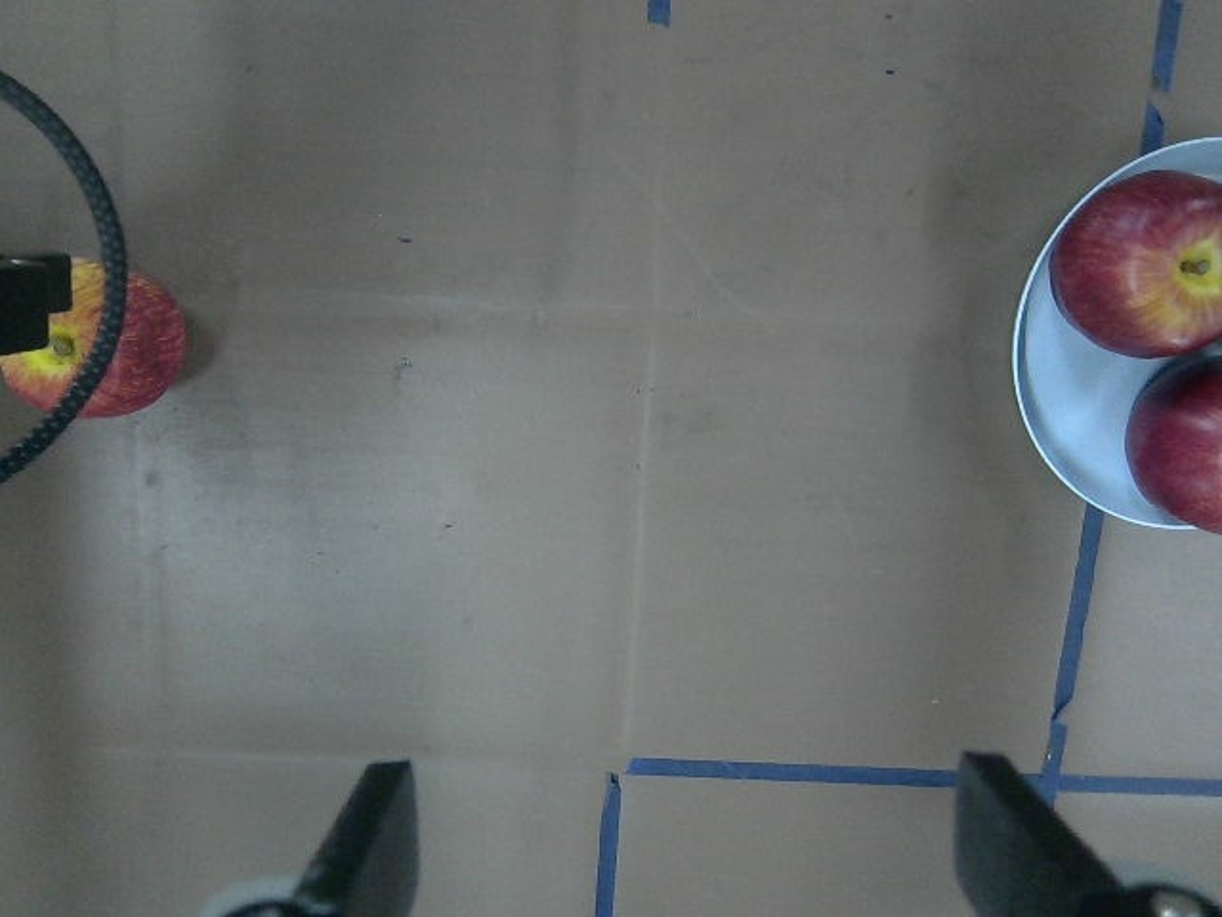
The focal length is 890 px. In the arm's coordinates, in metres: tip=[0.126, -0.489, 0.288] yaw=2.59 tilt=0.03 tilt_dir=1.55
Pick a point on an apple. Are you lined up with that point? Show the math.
Apple: at (1138, 249)
Going straight down, the gripper lands at: (634, 502)
Error right in the image: about 0.203 m
Error up in the image: about 0.112 m
Image right, in the arm's axes = (cos(yaw), sin(yaw)) = (cos(2.59), sin(2.59)) = (-0.852, 0.524)
Image up, in the arm's axes = (-sin(yaw), cos(yaw)) = (-0.524, -0.852)
Move = error right * image right + error up * image up = 0.203 * (-0.852, 0.524) + 0.112 * (-0.524, -0.852) = (-0.232, 0.011) m
New position = tip + move = (0.126, -0.489) + (-0.232, 0.011) = (-0.106, -0.478) m
Distance to move = sqrt((-0.232)^2 + 0.011^2) = 0.232 m
Lined up (within 0.02 m)? 0.232 >= 0.02, so no
